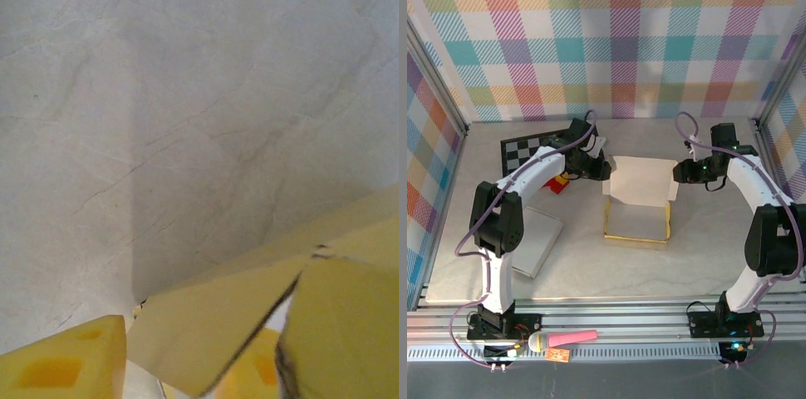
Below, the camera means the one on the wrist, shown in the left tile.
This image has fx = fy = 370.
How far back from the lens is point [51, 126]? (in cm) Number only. 18.1
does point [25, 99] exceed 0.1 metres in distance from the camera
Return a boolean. true
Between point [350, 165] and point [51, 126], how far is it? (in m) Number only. 0.202
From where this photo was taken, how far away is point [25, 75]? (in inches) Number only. 6.9
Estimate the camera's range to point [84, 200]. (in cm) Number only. 18.8
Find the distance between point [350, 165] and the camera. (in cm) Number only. 27.1
